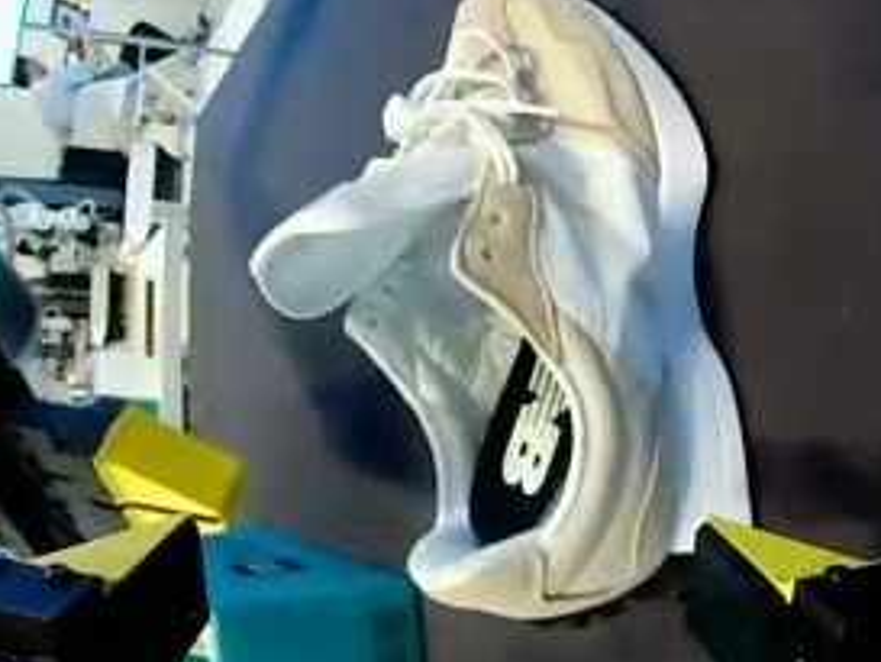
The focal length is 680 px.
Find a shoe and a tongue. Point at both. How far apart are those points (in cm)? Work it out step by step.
Shoe: at (508, 256), depth ≈ 21.8 cm
Tongue: at (343, 237), depth ≈ 21.5 cm
Offset across the image ≈ 5.3 cm
Depth offset = 21.8 − 21.5 = 0.3 cm
Straight-line distance = √(offset across the image² + depth offset²) = √(5.3² + 0.3²) = 5.3 cm
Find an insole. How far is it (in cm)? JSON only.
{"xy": [524, 463], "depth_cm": 23.6}
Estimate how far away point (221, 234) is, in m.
0.89
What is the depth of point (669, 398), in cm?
23.3
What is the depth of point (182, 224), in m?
1.54
